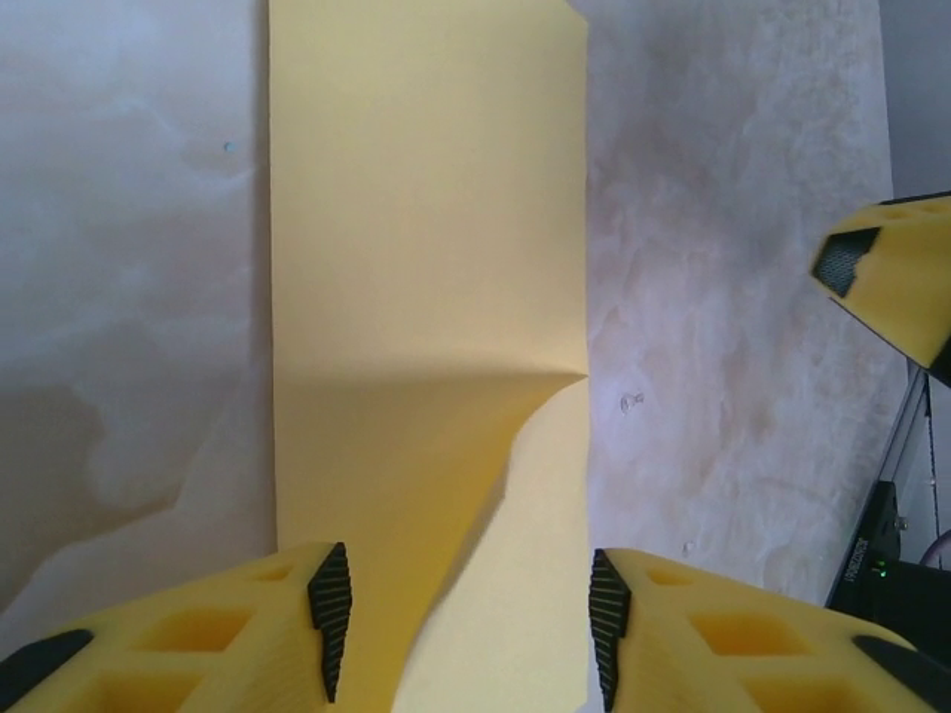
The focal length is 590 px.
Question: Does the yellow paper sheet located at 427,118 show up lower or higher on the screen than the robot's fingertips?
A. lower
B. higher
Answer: B. higher

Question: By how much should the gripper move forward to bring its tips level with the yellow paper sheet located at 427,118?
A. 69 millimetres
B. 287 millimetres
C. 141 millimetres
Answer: A. 69 millimetres

